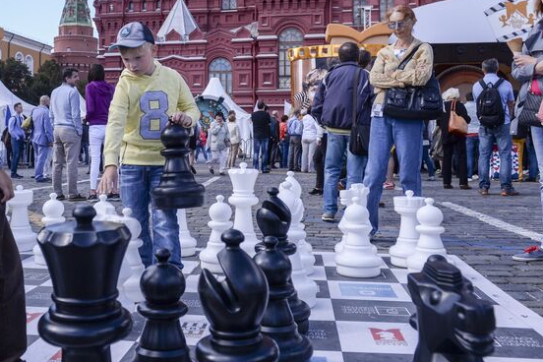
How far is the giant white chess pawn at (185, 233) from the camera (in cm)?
365.8
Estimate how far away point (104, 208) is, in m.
3.002
